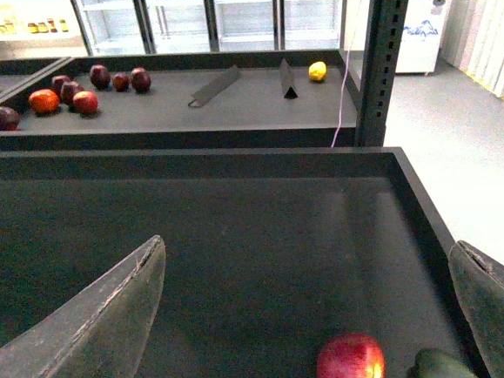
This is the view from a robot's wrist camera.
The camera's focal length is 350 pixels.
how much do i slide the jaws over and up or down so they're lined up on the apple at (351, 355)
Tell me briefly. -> Just 77 mm to the right and 321 mm down.
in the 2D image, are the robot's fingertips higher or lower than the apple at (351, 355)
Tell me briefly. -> The robot's fingertips are higher in the 2D image.
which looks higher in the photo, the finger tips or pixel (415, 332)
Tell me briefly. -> In the photo, the finger tips appear higher than pixel (415, 332).
